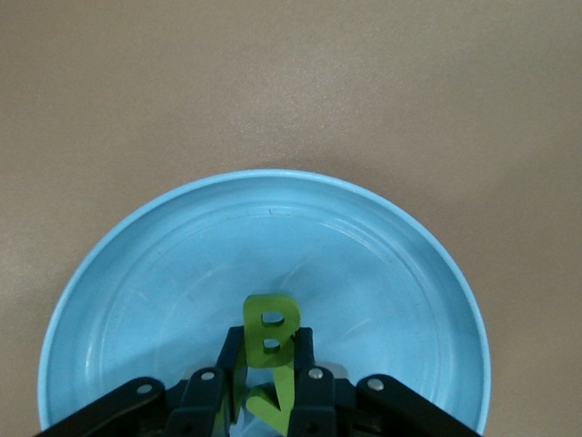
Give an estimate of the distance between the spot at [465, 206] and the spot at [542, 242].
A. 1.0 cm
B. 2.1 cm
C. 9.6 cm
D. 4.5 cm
D
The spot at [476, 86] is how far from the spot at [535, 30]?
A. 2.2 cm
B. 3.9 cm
B
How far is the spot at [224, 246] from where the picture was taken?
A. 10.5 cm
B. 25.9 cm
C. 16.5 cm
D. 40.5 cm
C
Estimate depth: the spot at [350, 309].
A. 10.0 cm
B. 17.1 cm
B
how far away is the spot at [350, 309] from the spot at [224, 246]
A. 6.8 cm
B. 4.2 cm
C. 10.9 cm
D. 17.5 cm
A
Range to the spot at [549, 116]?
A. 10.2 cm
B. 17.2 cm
B
